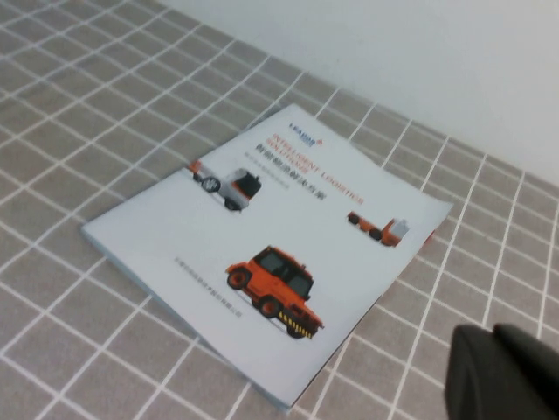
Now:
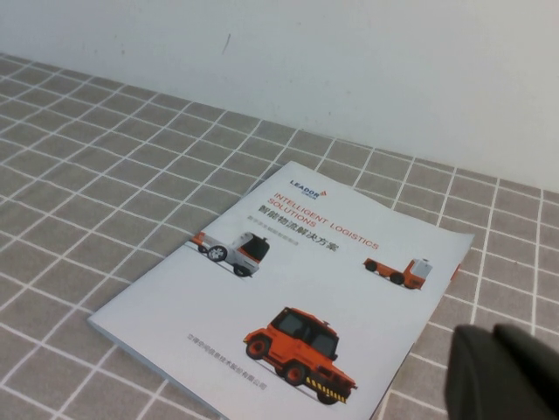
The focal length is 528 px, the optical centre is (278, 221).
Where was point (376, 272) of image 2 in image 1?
[358, 226]
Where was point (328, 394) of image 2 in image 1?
[297, 329]
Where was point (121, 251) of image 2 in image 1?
[118, 167]
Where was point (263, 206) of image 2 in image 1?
[260, 145]
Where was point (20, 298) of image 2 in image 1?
[16, 198]
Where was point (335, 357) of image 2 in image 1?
[308, 298]
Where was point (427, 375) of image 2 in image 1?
[388, 326]
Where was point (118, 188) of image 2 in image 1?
[120, 102]
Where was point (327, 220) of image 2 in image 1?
[319, 169]
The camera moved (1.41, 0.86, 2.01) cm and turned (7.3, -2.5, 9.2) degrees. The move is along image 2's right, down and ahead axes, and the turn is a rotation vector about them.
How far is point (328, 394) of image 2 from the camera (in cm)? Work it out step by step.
Match in image 1: (297, 329)
Lens distortion: small
Without the rotation = (297, 329) rotated by (-7.3, 2.5, -9.2) degrees = (344, 395)
Shift in x = 344 - 328 = 16 px
Pixels from centre = 344 - 278 = 66 px
Depth = (focal length * move right - pixels from centre * move ahead) / shift = (528 * 1.41 - 66 * 2.01) / 16 = (744.48 - 132.66) / 16 = 611.82 / 16 = 38.2 cm
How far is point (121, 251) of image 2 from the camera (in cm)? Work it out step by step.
Match in image 1: (118, 167)
Lens distortion: small
Without the rotation = (118, 167) rotated by (-7.3, 2.5, -9.2) degrees = (142, 258)
Shift in x = 142 - 121 = 21 px
Pixels from centre = 142 - 278 = -136 px
Depth = (focal length * move right - pixels from centre * move ahead) / shift = (528 * 1.41 - (-136) * 2.01) / 21 = (744.48 - (-273.36)) / 21 = 1017.84 / 21 = 48.5 cm
